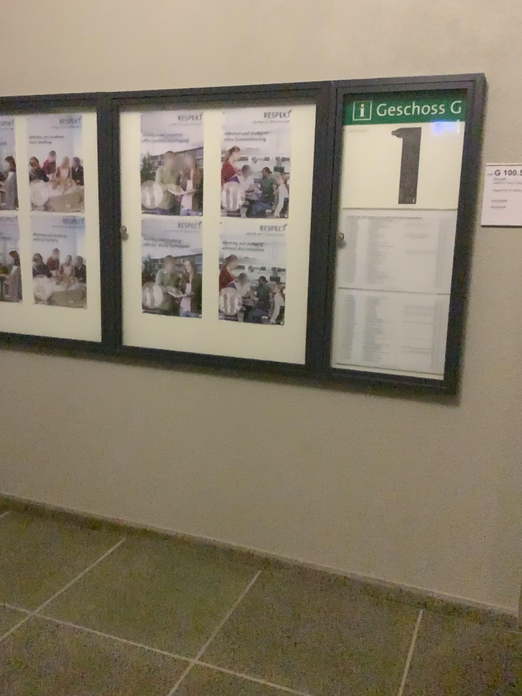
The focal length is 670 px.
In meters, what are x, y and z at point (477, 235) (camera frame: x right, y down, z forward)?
(0.78, -0.40, 2.39)

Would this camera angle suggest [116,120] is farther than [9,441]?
No

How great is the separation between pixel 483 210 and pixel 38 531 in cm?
239

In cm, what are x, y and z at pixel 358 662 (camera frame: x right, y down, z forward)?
(33, 107, 231)

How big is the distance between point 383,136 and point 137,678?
2055 mm

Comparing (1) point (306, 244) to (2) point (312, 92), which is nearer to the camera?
(2) point (312, 92)

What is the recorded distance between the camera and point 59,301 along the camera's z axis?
10.2 ft

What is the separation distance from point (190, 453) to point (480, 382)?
1.28m

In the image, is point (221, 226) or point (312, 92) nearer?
point (312, 92)

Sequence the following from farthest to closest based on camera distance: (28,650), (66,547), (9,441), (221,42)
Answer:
(9,441)
(66,547)
(221,42)
(28,650)

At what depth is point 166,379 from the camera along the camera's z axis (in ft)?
9.70

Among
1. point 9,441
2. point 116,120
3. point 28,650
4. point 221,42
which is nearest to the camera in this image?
point 28,650

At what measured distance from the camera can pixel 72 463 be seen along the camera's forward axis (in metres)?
3.23

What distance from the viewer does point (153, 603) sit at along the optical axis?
2.60 metres

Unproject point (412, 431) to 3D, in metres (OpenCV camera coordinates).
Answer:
(0.59, 0.33, 2.61)

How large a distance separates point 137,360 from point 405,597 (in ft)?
4.89

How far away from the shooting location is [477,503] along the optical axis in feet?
8.39

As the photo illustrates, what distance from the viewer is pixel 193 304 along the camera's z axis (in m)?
2.85

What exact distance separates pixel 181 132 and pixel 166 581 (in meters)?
1.85

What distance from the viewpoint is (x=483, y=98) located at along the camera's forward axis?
7.50 ft

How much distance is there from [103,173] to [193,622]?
1855 mm

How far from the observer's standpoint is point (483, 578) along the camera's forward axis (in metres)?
2.59

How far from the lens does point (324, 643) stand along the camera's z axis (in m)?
2.39
